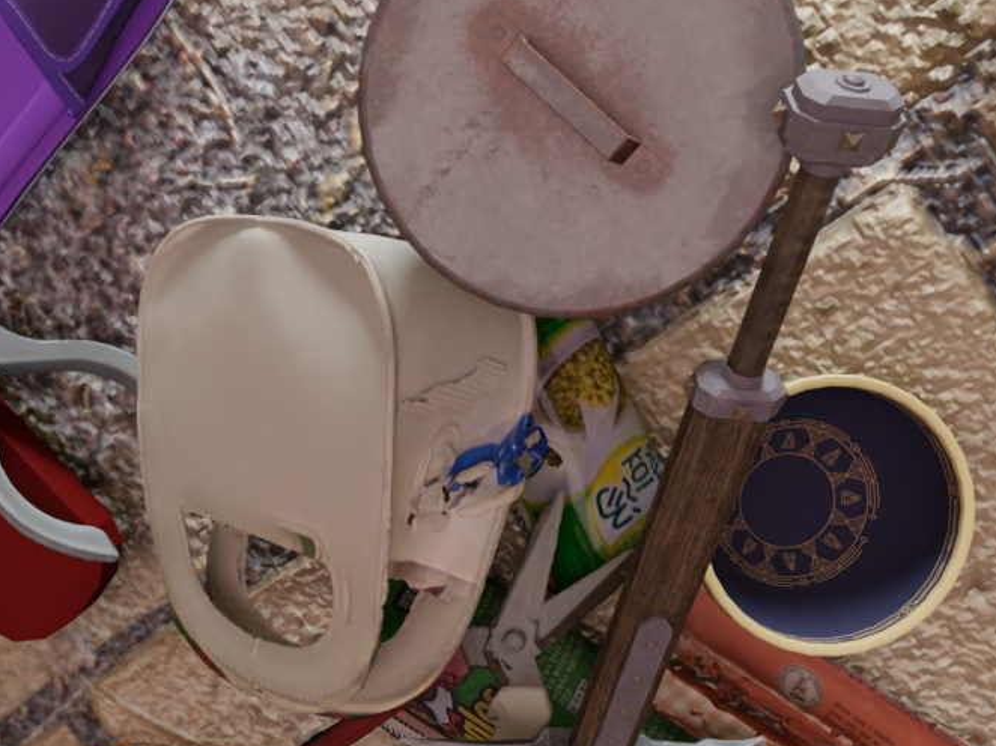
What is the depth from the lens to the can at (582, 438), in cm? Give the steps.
Edge pixels: (584, 319), (557, 591)
Real size across the view ≈ 11.8 cm
Apparent size = √((584 − 557)² + (591 − 319)²) = 273 px
Focal length ≈ 1380 px
Distance from the camera = focal length × real size ÷ apparent size = 1380 × 11.8 ÷ 273 = 59.6 cm
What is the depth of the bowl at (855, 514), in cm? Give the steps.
Edge pixels: (903, 390), (798, 653)
Real size across the view ≈ 11.8 cm
Apparent size = √((903 − 798)² + (653 − 390)²) = 283 px
Distance from the camera = focal length × real size ÷ apparent size = 1380 × 11.8 ÷ 283 = 57.5 cm
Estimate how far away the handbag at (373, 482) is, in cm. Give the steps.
Edge pixels: (341, 231), (341, 715)
Real size across the view ≈ 20.1 cm
Apparent size = 715 − 231 = 484 px
Distance from the camera = focal length × real size ÷ apparent size = 1380 × 20.1 ÷ 484 = 57.3 cm
